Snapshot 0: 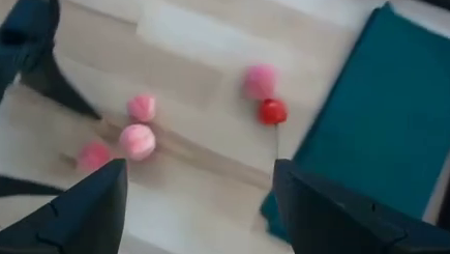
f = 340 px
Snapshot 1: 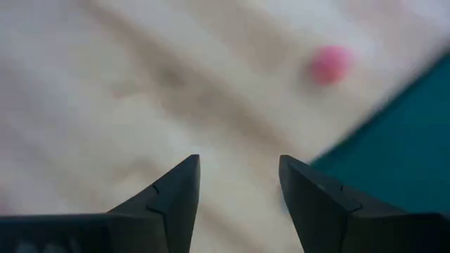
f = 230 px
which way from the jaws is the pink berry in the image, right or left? right
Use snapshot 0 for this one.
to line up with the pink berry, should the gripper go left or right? left
